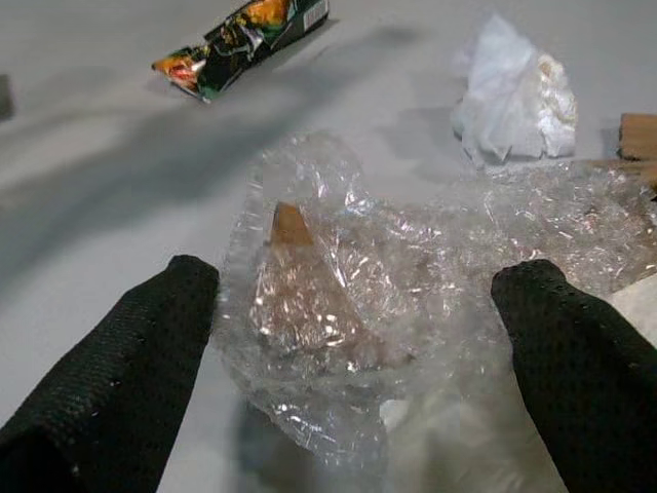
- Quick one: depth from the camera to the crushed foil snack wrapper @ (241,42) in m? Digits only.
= 0.255
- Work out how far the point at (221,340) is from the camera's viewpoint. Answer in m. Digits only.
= 0.092
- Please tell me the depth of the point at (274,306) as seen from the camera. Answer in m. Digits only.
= 0.092
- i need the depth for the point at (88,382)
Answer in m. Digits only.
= 0.058
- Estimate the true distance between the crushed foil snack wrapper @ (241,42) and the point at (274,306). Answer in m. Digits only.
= 0.214
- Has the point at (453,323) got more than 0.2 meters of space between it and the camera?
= No
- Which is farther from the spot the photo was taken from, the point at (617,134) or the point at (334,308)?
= point at (617,134)
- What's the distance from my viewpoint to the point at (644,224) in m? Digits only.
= 0.118
